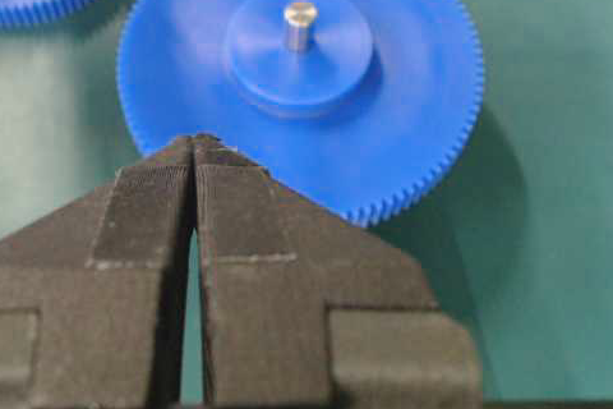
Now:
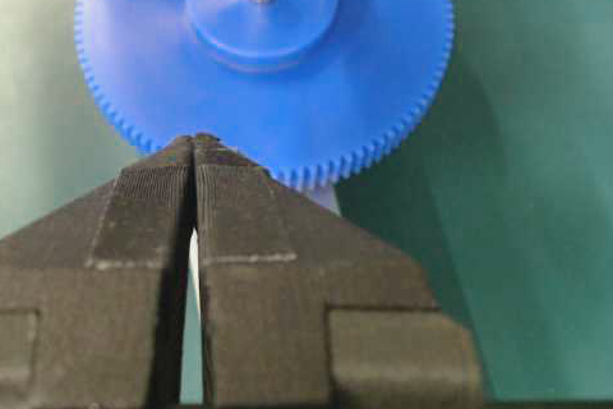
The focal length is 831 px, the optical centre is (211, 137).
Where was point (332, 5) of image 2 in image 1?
[367, 56]
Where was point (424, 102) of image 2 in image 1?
[453, 154]
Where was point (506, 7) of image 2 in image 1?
[535, 60]
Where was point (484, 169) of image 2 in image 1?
[509, 220]
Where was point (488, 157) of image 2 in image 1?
[513, 209]
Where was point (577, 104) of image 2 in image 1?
[603, 159]
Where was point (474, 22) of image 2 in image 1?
[503, 74]
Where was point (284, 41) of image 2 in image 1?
[318, 89]
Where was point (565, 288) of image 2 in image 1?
[586, 342]
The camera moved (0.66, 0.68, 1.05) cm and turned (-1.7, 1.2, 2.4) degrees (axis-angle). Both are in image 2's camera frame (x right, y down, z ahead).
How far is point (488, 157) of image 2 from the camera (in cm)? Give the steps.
Match in image 1: (513, 209)
Lens distortion: small
With the camera's turn undone = (513, 209) rotated by (1.7, -1.2, -2.4) degrees = (495, 172)
Parallax in y = 172 - 157 = 15 px
Pixels from centre = 172 - 137 = 35 px
Depth = (focal length * move down - pixels from centre * move ahead) / parallax = (831 * 0.68 - 35 * 1.05) / 15 = (565.08 - 36.75) / 15 = 528.33 / 15 = 35.2 cm
